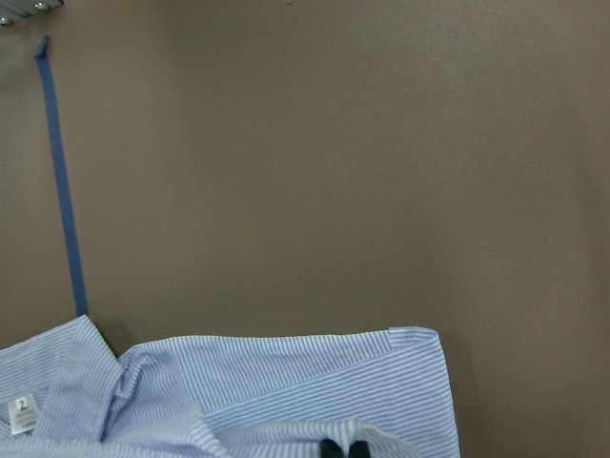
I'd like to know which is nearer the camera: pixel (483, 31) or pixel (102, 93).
pixel (483, 31)

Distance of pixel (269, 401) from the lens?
about 10.7 in

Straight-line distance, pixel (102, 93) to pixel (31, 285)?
about 5.7 in

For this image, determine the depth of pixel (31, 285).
about 12.5 in

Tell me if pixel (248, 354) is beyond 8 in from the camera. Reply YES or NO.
YES

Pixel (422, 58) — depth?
about 9.9 in

